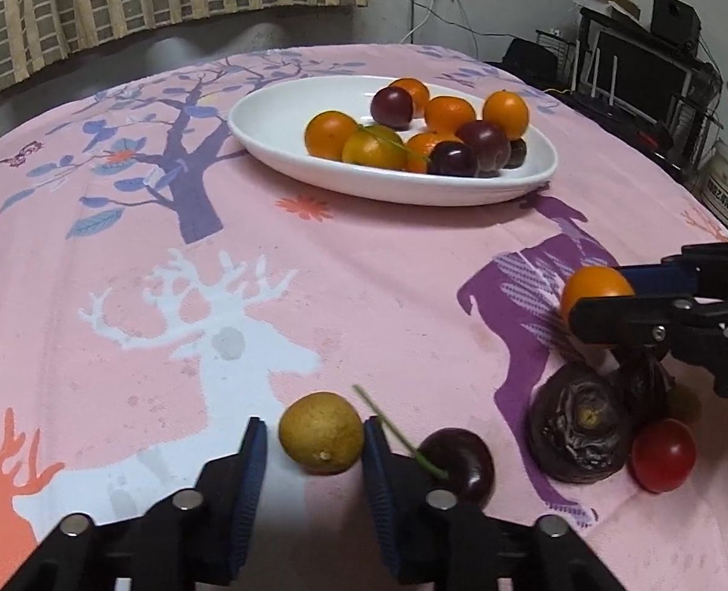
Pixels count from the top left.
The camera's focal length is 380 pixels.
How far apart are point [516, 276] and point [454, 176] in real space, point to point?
6 cm.

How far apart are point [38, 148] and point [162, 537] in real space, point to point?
48 cm.

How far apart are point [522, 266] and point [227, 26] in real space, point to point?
105 cm.

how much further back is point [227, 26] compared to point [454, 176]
61 cm.

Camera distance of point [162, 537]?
5 cm.

